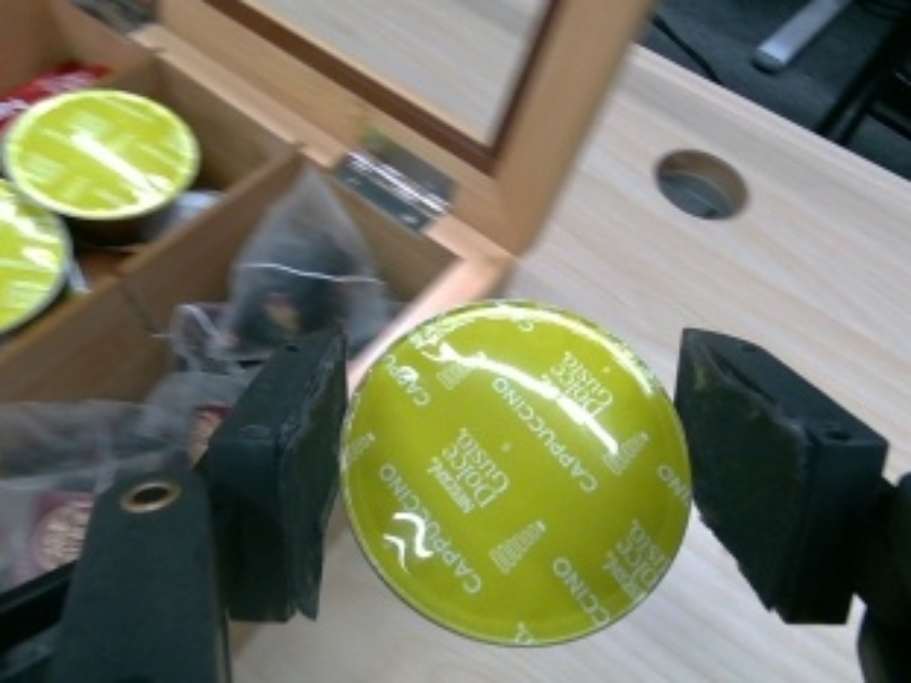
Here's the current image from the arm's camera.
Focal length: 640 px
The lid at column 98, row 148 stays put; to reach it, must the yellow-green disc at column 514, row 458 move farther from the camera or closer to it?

farther

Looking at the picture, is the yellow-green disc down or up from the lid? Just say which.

down

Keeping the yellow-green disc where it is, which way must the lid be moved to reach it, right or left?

right

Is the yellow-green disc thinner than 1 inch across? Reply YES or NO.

NO

